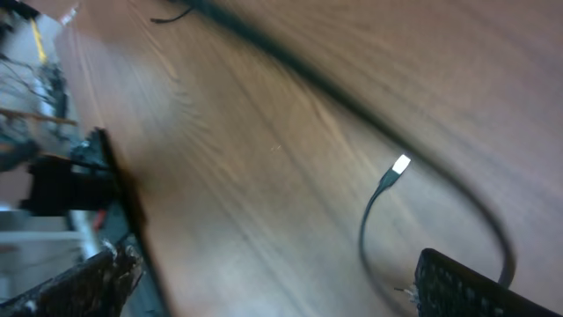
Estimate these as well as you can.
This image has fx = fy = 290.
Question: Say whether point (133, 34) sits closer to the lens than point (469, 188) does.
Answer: no

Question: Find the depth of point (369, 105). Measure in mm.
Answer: roughly 374 millimeters

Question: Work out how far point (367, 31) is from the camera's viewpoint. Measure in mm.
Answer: roughly 400 millimeters

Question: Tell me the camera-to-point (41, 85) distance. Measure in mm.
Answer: roughly 2179 millimeters

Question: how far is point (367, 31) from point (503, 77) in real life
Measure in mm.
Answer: roughly 176 millimeters

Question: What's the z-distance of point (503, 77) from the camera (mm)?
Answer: roughly 319 millimeters

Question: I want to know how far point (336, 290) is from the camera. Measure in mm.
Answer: roughly 341 millimeters

